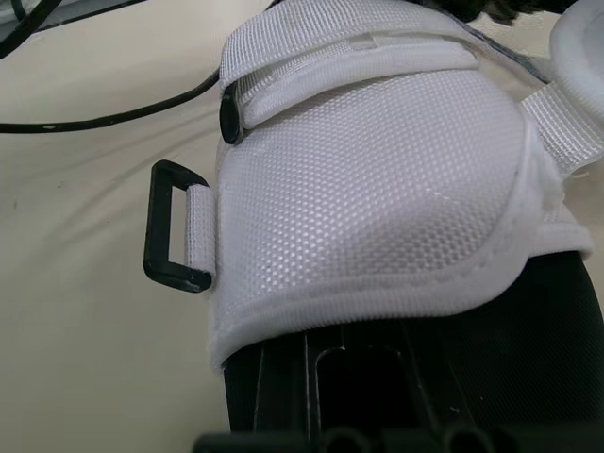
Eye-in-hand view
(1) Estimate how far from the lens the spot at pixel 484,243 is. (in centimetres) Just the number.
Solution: 6
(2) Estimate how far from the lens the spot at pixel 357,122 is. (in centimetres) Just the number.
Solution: 7
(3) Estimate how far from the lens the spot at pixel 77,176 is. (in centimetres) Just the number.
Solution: 18
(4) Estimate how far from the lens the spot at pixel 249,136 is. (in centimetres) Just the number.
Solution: 9
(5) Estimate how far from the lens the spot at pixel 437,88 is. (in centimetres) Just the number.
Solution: 8
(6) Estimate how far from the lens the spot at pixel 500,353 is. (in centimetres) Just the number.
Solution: 8
